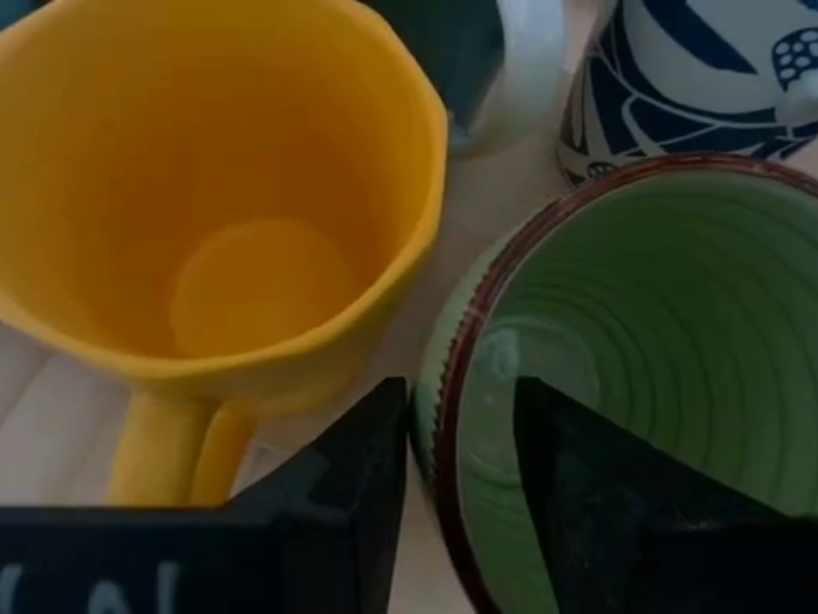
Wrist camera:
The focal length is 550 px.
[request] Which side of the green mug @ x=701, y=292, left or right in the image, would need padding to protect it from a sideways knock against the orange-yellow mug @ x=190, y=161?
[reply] left
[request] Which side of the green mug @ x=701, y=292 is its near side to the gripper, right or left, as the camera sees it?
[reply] left
